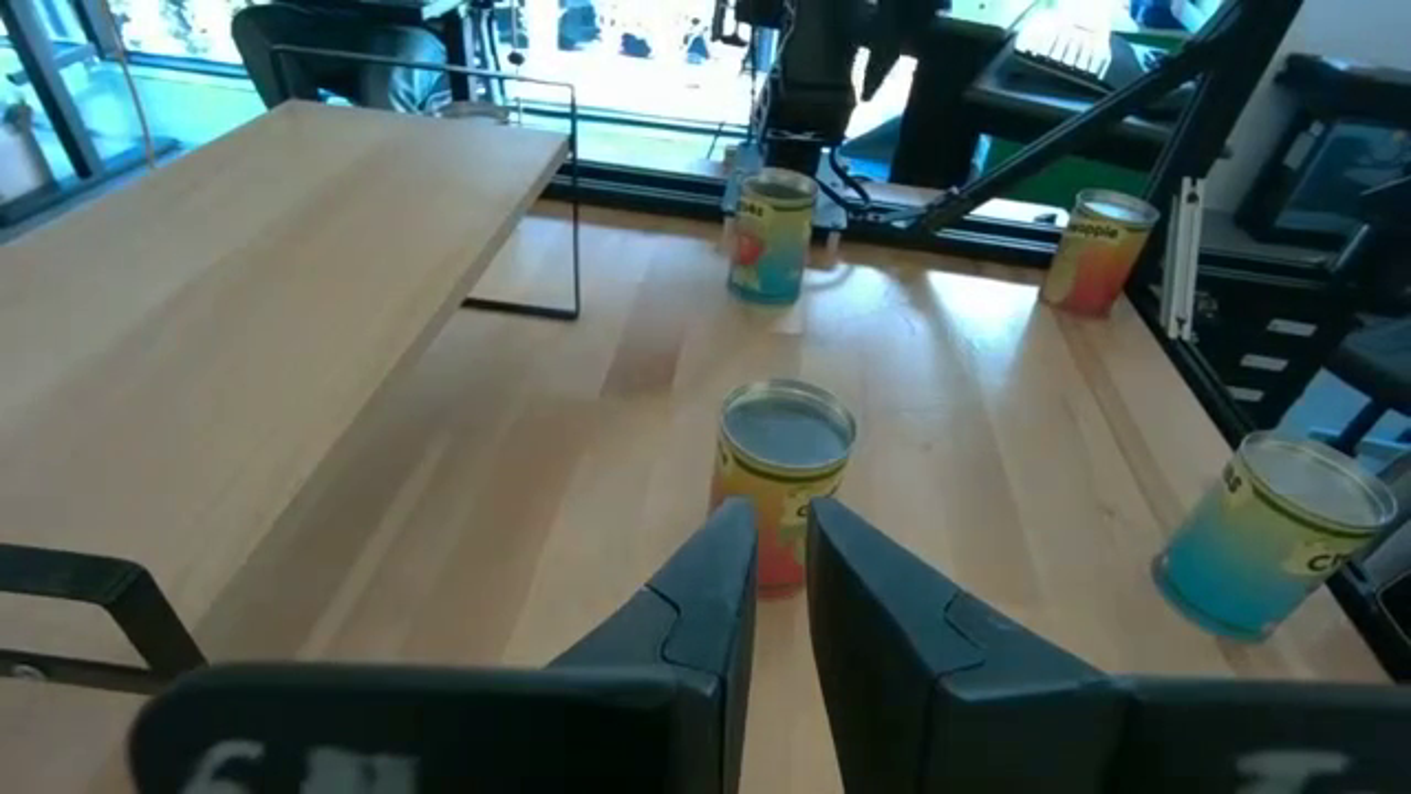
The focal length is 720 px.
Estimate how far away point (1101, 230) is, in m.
0.61
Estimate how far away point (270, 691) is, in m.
0.04
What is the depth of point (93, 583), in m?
0.15
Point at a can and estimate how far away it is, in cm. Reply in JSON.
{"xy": [1295, 508], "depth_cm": 34.1}
